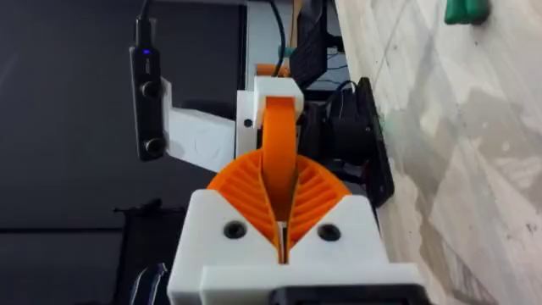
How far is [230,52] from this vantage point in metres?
2.805

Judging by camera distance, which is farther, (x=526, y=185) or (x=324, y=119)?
(x=324, y=119)

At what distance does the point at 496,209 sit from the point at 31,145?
112.64 inches

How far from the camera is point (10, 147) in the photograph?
228.7 cm

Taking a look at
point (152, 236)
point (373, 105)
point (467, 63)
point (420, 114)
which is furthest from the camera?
point (152, 236)

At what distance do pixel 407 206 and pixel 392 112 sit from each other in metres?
0.125

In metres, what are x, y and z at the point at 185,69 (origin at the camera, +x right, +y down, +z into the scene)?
(-0.785, -0.686, 2.714)

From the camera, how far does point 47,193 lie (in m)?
2.219

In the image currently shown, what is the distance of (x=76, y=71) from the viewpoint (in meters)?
2.486

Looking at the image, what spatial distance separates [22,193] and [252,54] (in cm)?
211.0

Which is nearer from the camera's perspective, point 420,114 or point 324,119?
point 420,114

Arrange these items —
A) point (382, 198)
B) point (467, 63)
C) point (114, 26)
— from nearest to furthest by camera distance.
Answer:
point (467, 63)
point (382, 198)
point (114, 26)

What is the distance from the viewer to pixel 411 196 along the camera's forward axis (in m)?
0.365

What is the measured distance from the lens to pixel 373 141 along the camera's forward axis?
44.7 centimetres

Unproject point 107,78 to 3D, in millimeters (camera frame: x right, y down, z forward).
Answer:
(-1348, -562, 2491)

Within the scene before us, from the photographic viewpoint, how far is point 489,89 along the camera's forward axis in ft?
0.807

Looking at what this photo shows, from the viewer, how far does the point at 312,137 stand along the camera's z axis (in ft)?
1.339

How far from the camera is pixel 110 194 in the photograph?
2245 millimetres

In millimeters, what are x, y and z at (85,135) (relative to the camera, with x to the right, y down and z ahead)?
(-1433, -92, 2350)

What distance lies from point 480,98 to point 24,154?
2862 millimetres

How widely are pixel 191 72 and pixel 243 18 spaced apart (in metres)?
0.745

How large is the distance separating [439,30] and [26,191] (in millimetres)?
2750

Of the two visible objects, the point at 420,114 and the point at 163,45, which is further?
the point at 163,45
